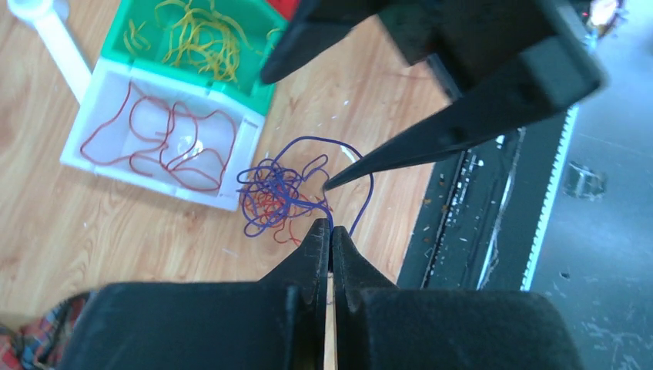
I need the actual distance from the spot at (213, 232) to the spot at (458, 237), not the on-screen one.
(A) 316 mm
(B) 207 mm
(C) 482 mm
A
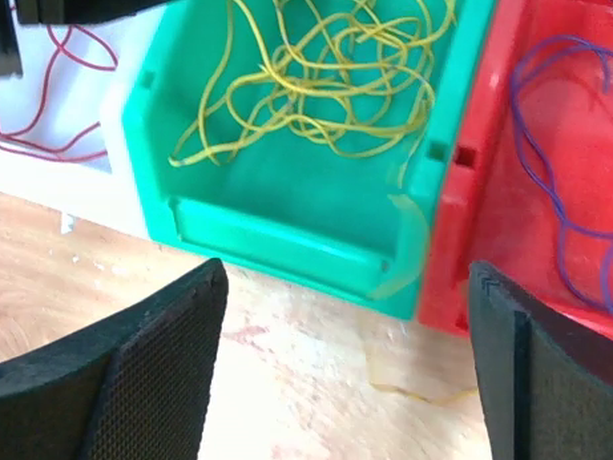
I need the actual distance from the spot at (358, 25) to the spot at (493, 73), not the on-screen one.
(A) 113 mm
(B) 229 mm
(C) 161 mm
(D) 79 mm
A
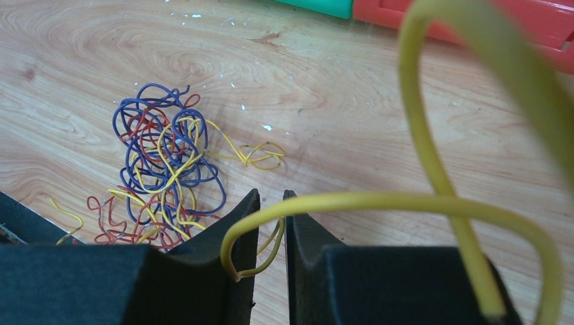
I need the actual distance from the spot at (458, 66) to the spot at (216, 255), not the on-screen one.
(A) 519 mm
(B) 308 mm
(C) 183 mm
C
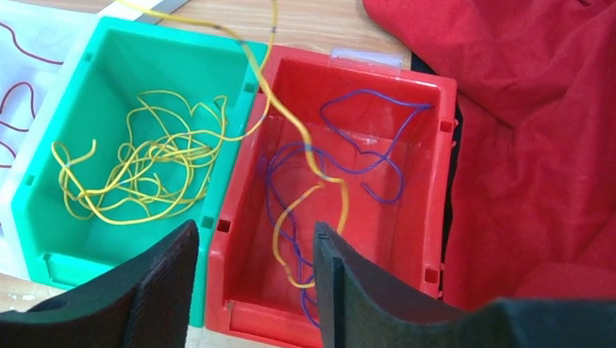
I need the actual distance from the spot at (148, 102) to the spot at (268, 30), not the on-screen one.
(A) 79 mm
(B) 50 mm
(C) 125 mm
C
